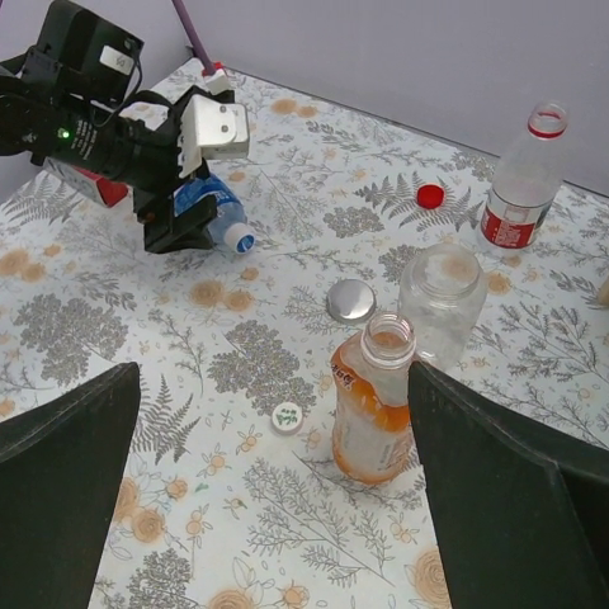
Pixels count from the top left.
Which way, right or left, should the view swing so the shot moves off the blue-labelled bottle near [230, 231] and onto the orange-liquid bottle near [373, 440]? right
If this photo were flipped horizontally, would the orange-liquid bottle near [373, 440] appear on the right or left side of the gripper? left
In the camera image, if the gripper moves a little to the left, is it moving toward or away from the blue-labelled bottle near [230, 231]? toward
